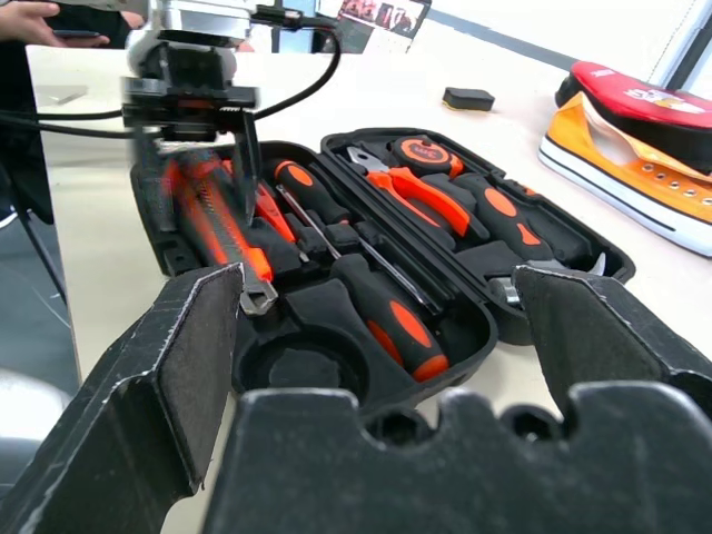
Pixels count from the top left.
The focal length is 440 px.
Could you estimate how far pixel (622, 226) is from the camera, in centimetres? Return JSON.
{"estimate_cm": 41.3}

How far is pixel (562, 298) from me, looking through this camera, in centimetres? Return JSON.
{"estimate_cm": 8.2}

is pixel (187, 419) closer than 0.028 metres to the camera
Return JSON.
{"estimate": false}

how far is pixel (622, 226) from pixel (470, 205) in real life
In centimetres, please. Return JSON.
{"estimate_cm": 18.3}

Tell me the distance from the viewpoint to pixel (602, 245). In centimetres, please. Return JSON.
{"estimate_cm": 30.8}

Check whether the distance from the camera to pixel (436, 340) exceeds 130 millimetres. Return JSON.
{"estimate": true}

